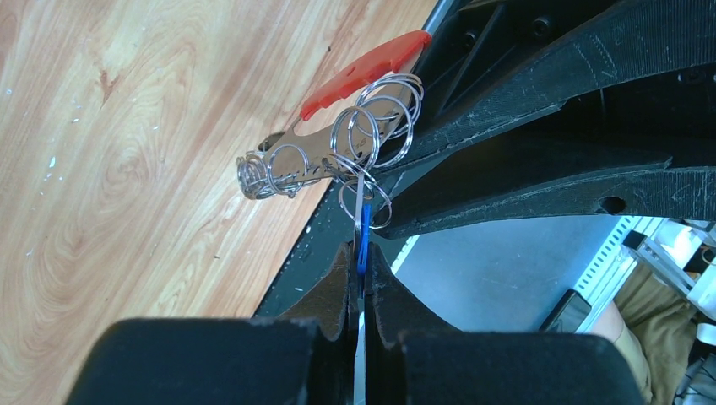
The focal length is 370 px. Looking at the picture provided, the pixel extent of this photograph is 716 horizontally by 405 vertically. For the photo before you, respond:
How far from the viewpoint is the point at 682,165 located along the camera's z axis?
102 millimetres

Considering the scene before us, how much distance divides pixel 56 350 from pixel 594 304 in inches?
29.42

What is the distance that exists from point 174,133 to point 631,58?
31.6 cm

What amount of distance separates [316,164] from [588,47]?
9.5 centimetres

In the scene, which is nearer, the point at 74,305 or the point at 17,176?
the point at 17,176

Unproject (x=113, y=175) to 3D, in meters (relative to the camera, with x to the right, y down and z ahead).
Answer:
(-0.209, -0.026, 0.300)

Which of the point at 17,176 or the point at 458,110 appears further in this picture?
the point at 17,176

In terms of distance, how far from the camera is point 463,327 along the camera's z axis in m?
0.531

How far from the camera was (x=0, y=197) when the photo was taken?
0.277 meters

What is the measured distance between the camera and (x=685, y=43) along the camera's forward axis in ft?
0.273

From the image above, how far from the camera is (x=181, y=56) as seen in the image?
291 millimetres

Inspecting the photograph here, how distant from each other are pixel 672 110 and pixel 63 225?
39.3 centimetres

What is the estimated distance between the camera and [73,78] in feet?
0.883

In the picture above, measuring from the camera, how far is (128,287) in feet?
1.100

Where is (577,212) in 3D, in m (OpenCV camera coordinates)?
(0.071, 0.002, 0.122)

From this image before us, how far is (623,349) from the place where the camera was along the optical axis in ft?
2.497

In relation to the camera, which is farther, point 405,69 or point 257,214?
point 257,214

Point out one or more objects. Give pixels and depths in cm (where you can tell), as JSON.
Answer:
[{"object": "keyring", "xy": [338, 152]}, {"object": "red fob", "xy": [363, 71]}, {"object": "key", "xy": [361, 240], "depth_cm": 11.8}]
